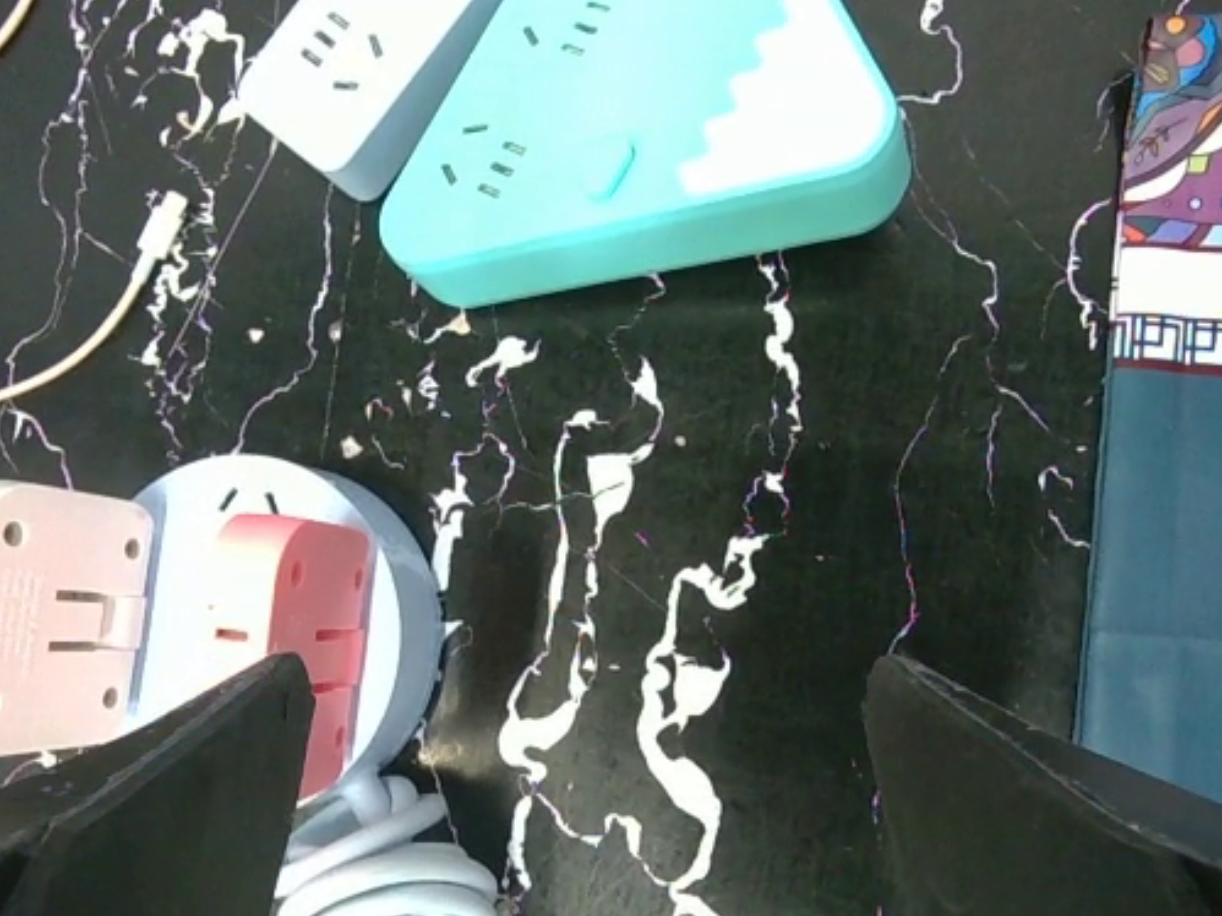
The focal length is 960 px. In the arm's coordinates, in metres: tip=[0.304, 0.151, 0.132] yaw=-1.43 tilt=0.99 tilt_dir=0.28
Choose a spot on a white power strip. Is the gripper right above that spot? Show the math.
White power strip: pixel (351, 79)
Where the gripper would land: (682, 668)
Gap right in the picture: about -0.085 m
Gap up in the picture: about 0.165 m
Picture right, in the arm's axes = (cos(yaw), sin(yaw)) = (cos(-1.43), sin(-1.43)) = (0.140, -0.990)
Picture up, in the arm's axes = (-sin(yaw), cos(yaw)) = (0.990, 0.140)
Move = gap right * picture right + gap up * picture up = -0.085 * (0.140, -0.990) + 0.165 * (0.990, 0.140) = (0.151, 0.107) m
Target = tip + move = (0.304, 0.151) + (0.151, 0.107) = (0.455, 0.258) m
Length of the move = sqrt(0.151^2 + 0.107^2) = 0.185 m
Lined up (within 0.02 m)? 0.185 >= 0.02, so no
